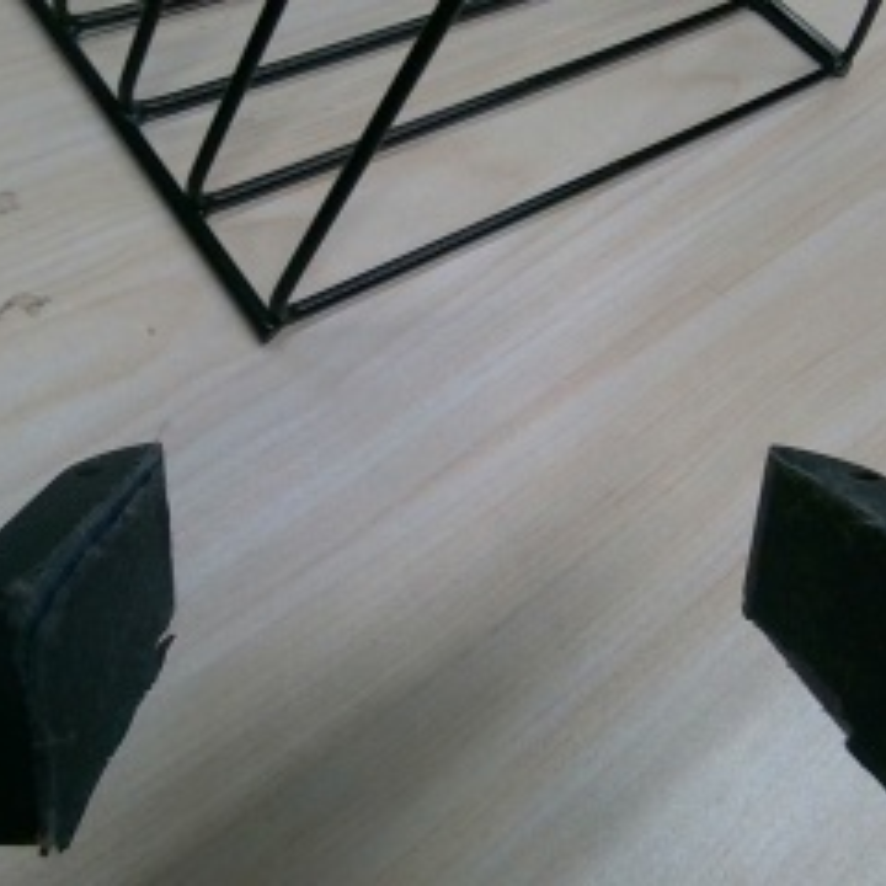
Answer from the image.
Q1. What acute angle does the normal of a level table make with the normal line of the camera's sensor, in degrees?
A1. 30°

